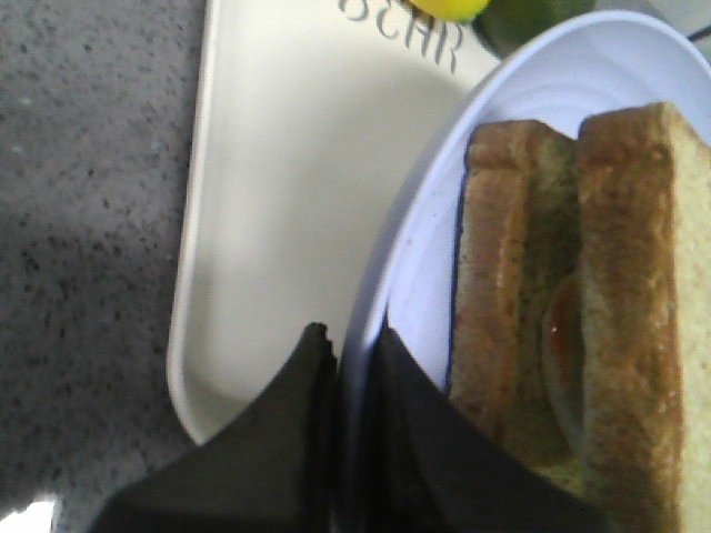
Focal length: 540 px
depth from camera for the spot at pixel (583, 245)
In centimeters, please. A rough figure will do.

Roughly 14cm

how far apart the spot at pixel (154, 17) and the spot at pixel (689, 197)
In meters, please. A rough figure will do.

Roughly 0.18m

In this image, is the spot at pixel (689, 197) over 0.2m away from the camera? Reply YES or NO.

NO

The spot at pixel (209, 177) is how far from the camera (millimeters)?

Roughly 199mm

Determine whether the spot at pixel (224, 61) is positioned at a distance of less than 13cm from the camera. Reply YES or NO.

NO

